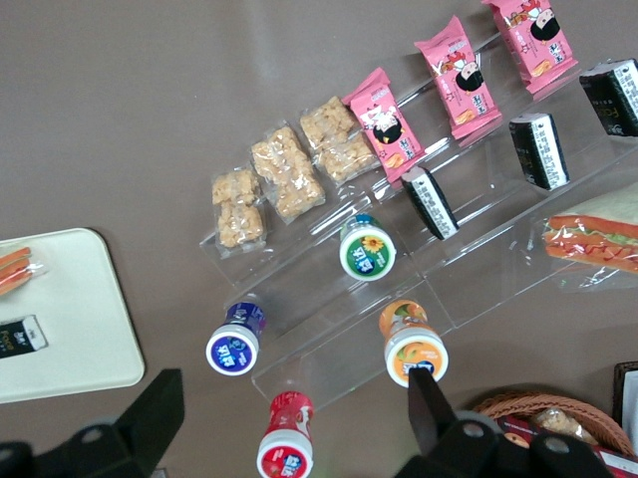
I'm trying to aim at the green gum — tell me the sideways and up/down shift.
0.051 m right, 0.012 m up

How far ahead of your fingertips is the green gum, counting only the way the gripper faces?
0.235 m

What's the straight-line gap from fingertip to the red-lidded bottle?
0.267 m

